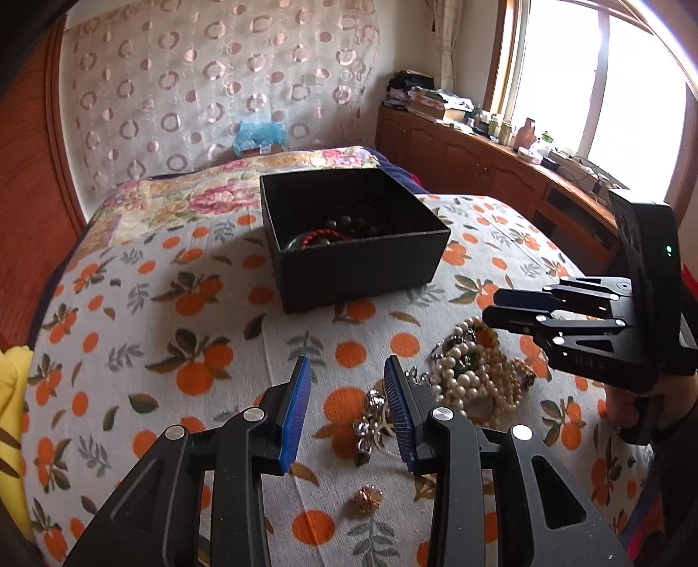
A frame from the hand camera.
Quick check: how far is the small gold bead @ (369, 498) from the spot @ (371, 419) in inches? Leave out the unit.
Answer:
1.8
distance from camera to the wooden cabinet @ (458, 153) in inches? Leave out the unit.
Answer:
53.1
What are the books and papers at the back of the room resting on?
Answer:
The wooden cabinet
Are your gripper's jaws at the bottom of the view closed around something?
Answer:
No, the jaws are open and empty.
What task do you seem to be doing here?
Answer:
Sorting or putting away jewelry
